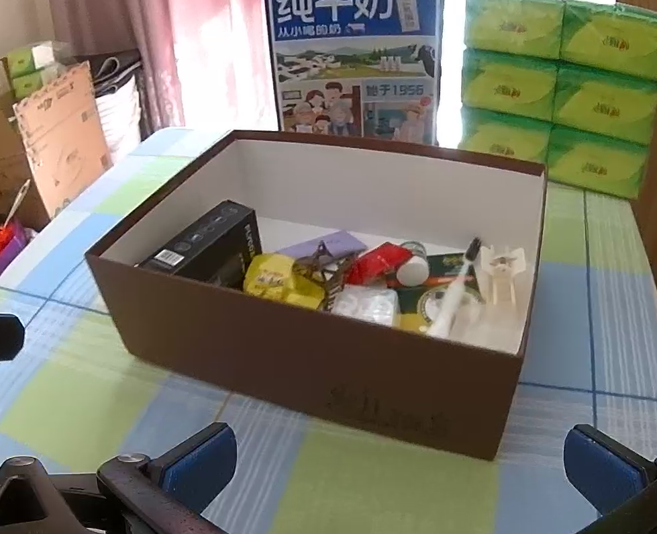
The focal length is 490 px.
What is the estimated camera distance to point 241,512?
319 millimetres

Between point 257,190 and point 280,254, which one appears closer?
point 280,254

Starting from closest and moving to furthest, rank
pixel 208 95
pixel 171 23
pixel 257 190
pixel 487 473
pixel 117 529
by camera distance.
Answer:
pixel 117 529
pixel 487 473
pixel 257 190
pixel 171 23
pixel 208 95

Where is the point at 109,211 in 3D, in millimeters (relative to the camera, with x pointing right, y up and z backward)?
(-319, 84, -678)

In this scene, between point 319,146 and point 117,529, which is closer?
point 117,529

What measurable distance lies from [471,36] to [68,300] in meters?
0.590

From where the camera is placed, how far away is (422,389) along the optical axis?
1.003 ft

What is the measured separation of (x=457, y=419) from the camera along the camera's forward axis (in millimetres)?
312

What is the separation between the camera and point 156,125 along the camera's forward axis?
1790 millimetres

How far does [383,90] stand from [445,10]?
0.452 ft

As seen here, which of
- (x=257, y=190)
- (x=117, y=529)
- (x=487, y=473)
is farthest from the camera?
(x=257, y=190)

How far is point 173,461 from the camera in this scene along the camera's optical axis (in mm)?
99

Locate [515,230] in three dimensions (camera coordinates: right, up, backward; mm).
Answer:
(186, 38, -481)

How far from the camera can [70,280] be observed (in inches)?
22.09

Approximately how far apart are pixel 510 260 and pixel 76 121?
4.575 ft

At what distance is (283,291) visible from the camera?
18.40 inches

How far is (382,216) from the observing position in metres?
0.541

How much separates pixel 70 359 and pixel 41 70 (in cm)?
129.3

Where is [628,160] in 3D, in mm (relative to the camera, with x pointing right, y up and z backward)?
(375, 145, -548)

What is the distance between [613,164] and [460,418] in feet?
1.453

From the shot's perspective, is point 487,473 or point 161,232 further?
point 161,232

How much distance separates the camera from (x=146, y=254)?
0.451 metres

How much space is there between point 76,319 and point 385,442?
0.363 meters
